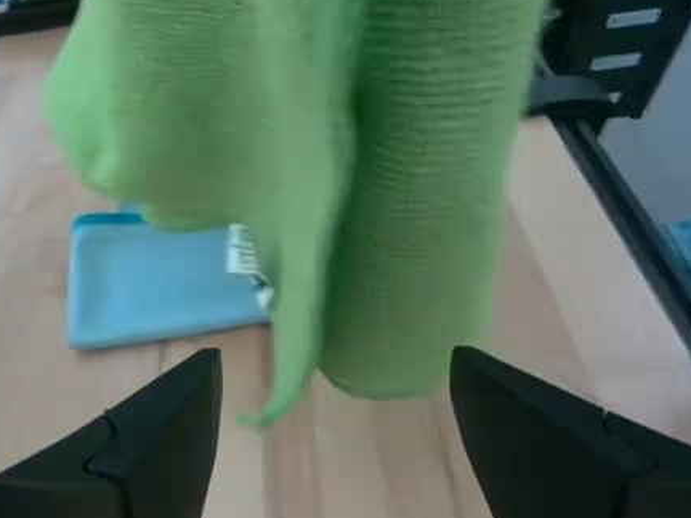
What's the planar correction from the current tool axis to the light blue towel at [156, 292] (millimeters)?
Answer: 78 to the left; 37 down
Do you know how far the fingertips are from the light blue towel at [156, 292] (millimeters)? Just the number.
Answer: 170
